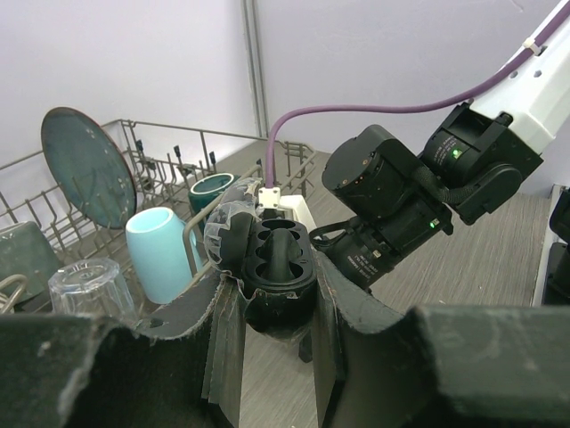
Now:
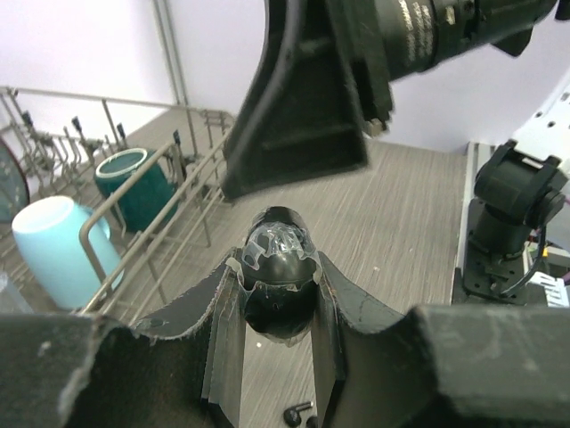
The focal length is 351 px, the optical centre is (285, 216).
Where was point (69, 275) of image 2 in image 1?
[162, 273]
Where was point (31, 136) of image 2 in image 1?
[139, 161]
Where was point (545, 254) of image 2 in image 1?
out of view
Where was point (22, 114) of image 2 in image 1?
[136, 142]
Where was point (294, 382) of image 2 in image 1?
hidden
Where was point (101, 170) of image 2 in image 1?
[195, 189]
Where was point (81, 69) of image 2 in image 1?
[185, 106]
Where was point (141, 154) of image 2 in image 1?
[229, 177]
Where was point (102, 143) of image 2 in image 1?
[195, 168]
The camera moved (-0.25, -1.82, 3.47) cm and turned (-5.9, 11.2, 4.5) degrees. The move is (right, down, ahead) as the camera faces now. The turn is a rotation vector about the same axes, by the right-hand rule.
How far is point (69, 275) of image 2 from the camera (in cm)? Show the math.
In image 1: (162, 273)
Lens distortion: small
With the camera's turn undone = (162, 273) rotated by (5.9, -11.2, -4.5) degrees = (85, 253)
Disparity in y = 253 - 275 = -22 px
Pixels from centre = 253 - 216 = 37 px
Depth = (focal length * move down - pixels from centre * move ahead) / disparity = (351 * (-1.82) - 37 * 3.47) / (-22) = (-638.82 - 128.39) / (-22) = -767.21 / (-22) = 34.9 cm
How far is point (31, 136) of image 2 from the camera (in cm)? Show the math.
In image 1: (139, 161)
Lens distortion: small
With the camera's turn undone = (139, 161) rotated by (5.9, -11.2, -4.5) degrees = (40, 131)
Disparity in x = 40 - 31 = 9 px, too small to triangulate
Depth by eye ~ 60.0 cm
